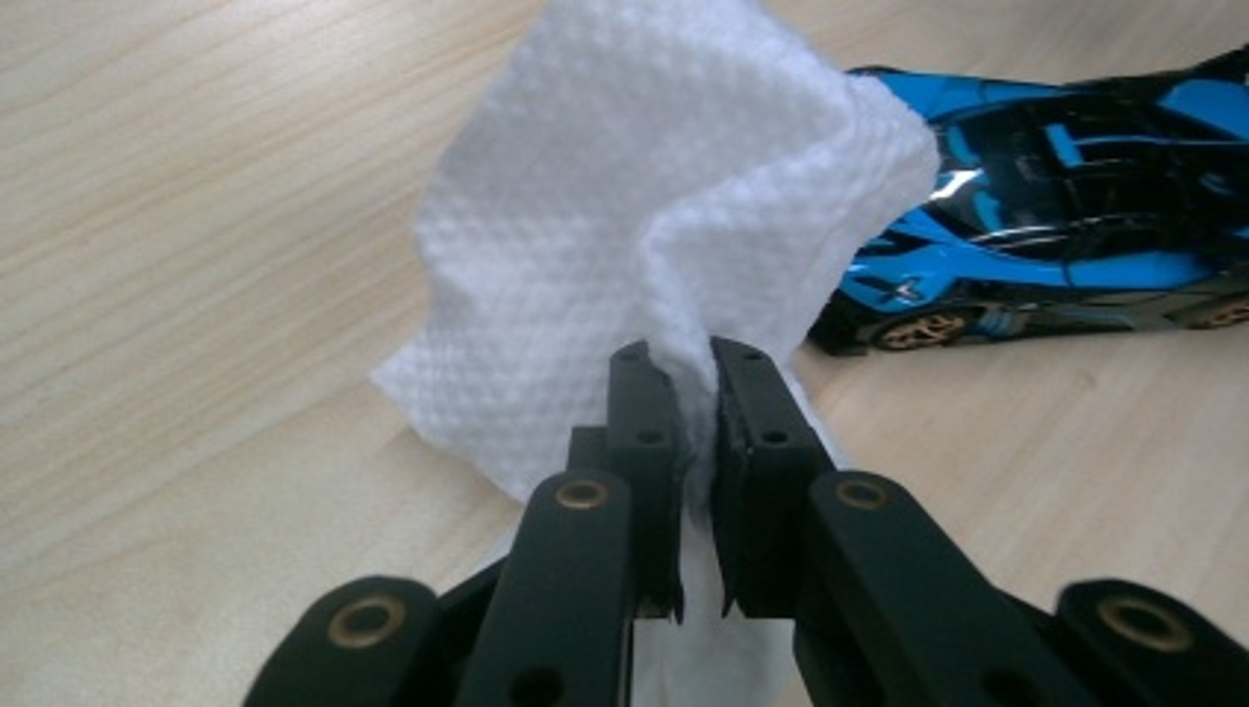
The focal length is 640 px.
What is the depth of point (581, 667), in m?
0.047
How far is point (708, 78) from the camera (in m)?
0.085
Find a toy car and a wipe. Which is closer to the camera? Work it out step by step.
Toy car: pixel (1076, 228), depth: about 14.0 cm
Wipe: pixel (678, 169), depth: about 9.1 cm
Comparison: 9.1 < 14.0
Closer to the camera: wipe
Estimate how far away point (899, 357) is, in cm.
15.2
